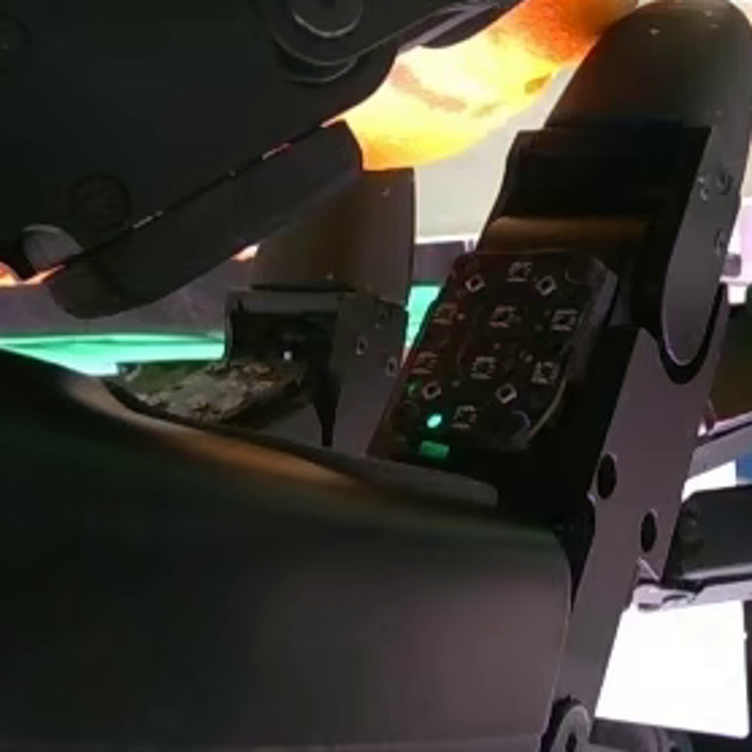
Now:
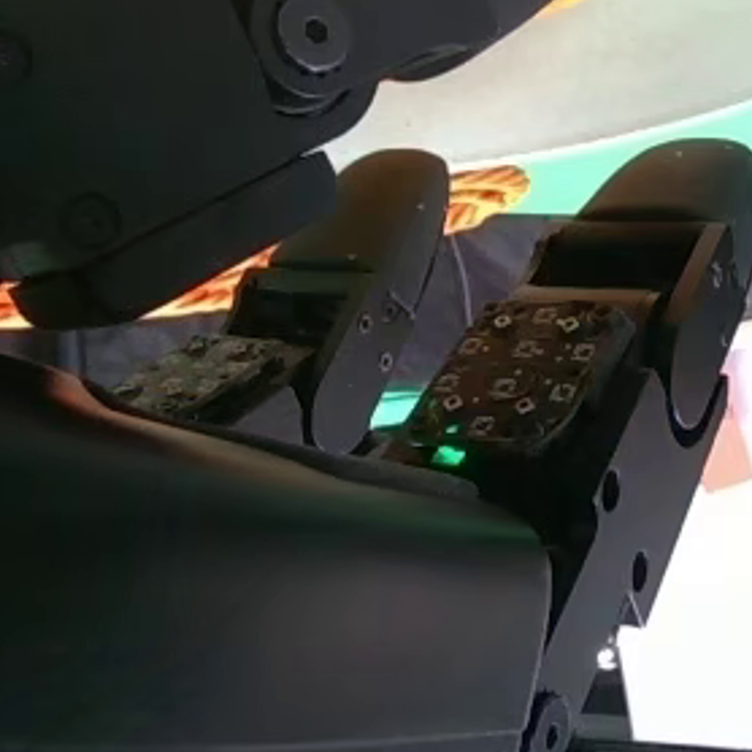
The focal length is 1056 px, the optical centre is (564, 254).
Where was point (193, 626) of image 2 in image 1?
on the gripper
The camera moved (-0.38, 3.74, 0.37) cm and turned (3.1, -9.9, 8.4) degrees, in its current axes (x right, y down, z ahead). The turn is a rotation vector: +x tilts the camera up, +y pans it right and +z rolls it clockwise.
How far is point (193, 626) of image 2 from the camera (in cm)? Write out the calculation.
Same point in image 1: it moves with the camera, so can't triangulate
Depth ≈ 6.1 cm
